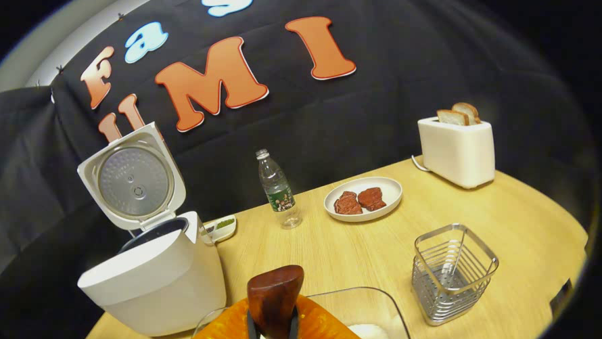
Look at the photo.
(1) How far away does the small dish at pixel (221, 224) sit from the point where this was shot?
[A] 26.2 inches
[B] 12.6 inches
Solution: [A]
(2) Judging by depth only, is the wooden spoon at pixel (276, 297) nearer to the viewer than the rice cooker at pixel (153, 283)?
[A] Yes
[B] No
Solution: [A]
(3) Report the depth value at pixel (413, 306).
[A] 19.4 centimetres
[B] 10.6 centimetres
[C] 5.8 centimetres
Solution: [A]
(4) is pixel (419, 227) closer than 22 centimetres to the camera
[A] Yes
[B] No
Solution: [B]
